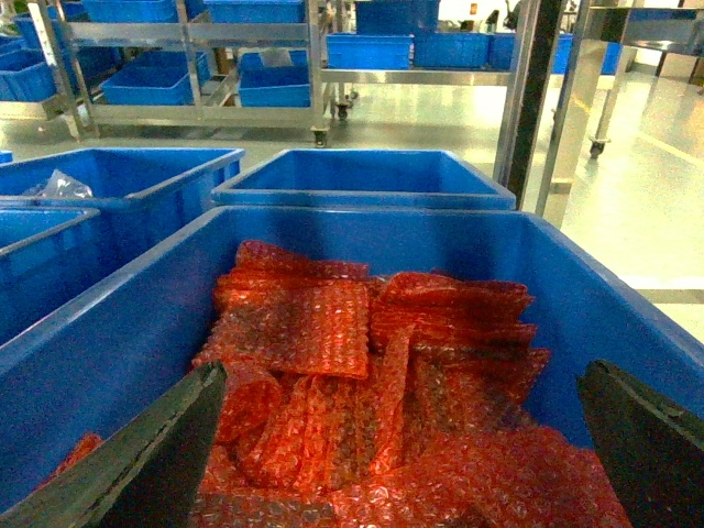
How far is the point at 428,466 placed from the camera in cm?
23.9

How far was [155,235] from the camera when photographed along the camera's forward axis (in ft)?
1.891

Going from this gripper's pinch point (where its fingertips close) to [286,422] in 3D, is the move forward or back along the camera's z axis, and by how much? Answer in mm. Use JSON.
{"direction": "forward", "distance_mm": 180}

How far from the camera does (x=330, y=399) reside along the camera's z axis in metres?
0.311

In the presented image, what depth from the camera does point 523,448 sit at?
0.810 ft

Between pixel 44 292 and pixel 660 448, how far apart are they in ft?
1.549

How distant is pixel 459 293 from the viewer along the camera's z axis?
1.325 ft

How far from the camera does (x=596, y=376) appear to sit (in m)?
0.096

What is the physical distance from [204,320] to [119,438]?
0.358m

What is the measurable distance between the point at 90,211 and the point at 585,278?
0.491 metres

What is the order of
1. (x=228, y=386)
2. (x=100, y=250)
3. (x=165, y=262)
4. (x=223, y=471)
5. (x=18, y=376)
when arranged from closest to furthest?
(x=18, y=376) < (x=223, y=471) < (x=228, y=386) < (x=165, y=262) < (x=100, y=250)

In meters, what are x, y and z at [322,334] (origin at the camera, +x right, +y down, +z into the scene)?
(-0.030, 0.051, 0.365)

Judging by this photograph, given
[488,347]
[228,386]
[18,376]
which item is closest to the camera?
[18,376]

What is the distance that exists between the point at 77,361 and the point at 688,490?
274 mm

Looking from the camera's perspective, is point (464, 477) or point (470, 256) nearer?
point (464, 477)

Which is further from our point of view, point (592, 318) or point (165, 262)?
point (165, 262)

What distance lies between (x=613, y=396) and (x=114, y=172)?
41.85 inches

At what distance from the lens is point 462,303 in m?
0.407

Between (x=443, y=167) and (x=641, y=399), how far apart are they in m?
0.841

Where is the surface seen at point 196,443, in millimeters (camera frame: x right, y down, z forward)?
(-31, 33, 85)

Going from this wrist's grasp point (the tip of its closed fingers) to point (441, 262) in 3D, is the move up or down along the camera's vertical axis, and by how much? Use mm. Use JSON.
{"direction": "up", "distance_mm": 36}

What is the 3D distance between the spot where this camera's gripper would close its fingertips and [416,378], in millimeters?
265

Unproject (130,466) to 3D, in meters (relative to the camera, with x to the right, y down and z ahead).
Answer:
(-0.035, 0.029, 0.067)

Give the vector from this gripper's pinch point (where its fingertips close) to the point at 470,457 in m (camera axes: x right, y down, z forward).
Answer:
(0.052, 0.078, 0.141)

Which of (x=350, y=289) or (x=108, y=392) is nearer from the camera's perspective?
(x=108, y=392)

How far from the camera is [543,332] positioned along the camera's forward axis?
382mm

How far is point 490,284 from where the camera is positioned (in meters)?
0.417
